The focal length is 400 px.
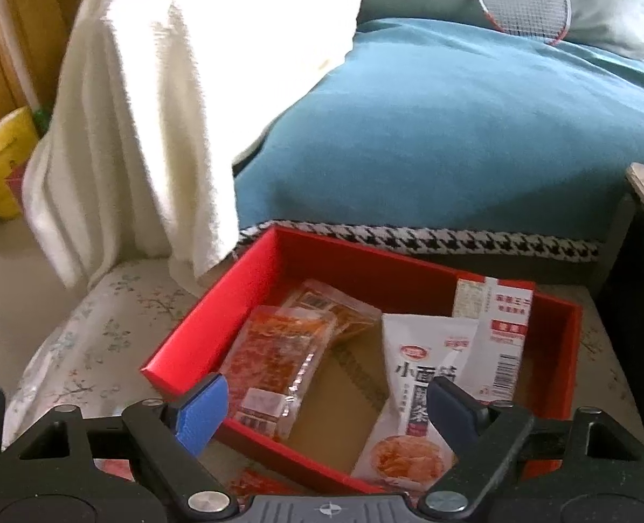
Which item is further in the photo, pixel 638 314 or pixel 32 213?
pixel 32 213

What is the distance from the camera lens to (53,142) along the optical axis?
38.2cm

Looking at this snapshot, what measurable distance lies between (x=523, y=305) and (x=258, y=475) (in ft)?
0.759

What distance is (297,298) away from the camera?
38.2 cm

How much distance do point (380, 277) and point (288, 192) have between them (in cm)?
11.0

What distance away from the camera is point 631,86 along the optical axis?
42.6cm

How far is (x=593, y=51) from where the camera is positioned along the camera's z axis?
0.575m

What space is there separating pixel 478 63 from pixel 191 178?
1.284 feet

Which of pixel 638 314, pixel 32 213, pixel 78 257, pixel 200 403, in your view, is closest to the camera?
pixel 200 403

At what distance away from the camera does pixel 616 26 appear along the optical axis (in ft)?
1.911

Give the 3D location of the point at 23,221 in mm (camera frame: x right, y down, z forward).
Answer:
(-1146, -177, 1232)

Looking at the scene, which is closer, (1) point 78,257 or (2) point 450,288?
(2) point 450,288

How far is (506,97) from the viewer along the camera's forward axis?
34.8cm

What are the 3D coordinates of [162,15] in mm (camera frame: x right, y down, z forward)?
(-129, -202, 265)

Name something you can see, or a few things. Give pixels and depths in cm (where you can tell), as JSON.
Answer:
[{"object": "red box", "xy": [202, 334], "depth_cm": 32.1}, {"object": "orange packets", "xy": [276, 356], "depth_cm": 31.3}, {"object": "red-and-white pack", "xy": [498, 334], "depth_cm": 27.4}, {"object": "white noodle-snack bag", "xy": [416, 388]}]

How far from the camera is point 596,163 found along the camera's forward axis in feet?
0.937

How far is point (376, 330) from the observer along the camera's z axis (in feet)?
1.169

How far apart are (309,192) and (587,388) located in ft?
0.980
